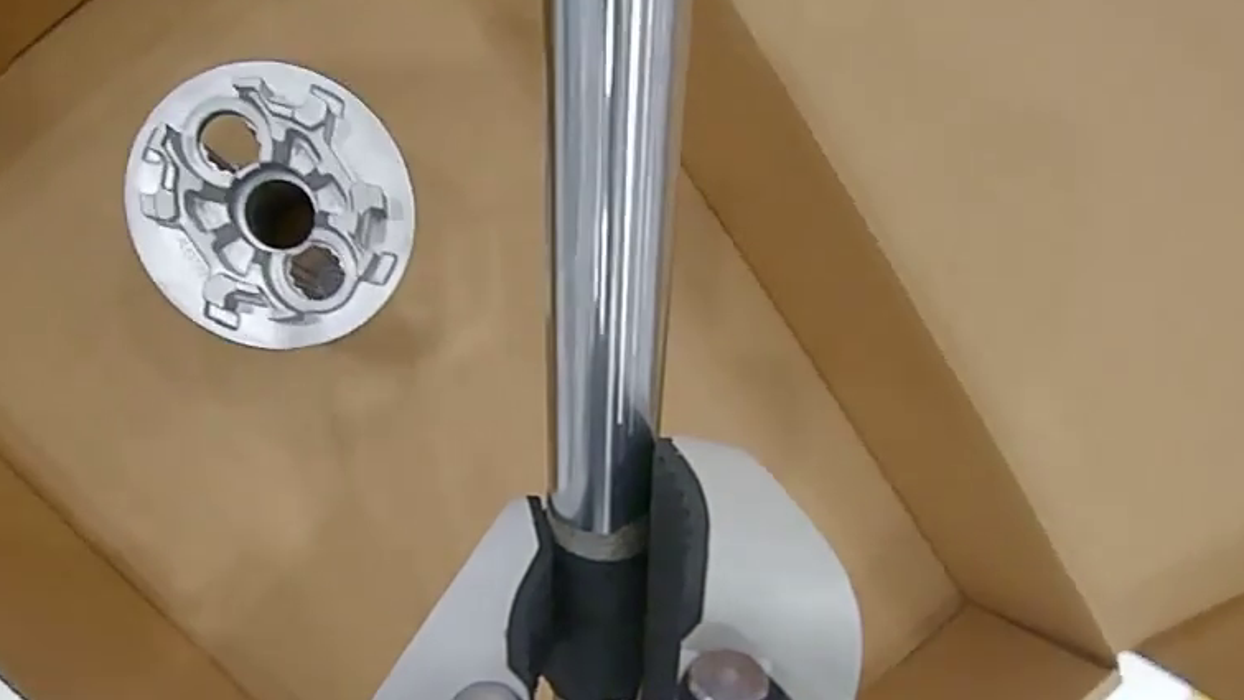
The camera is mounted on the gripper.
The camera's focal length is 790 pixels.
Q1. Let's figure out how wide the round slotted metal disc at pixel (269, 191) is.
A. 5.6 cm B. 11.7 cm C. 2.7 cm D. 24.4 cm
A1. A. 5.6 cm

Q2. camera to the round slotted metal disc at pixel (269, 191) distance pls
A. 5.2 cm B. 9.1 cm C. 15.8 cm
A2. C. 15.8 cm

